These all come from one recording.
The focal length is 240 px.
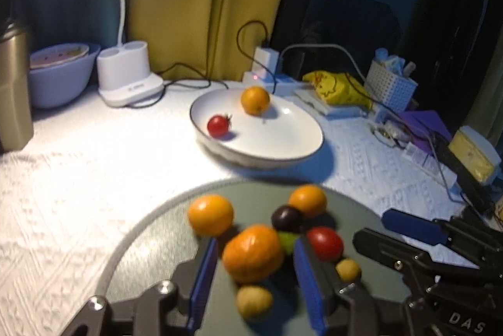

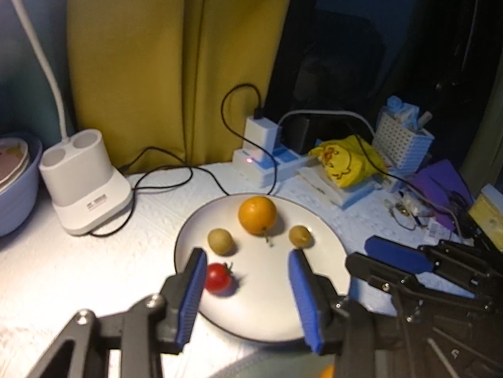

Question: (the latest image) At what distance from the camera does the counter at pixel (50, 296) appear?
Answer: 6.5 inches.

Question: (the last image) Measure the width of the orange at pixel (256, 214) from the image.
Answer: 1.7 inches.

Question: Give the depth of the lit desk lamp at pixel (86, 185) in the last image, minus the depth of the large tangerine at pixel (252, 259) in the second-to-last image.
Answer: 4.2 inches.

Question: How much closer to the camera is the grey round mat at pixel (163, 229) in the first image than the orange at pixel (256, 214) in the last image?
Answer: 2.8 inches.

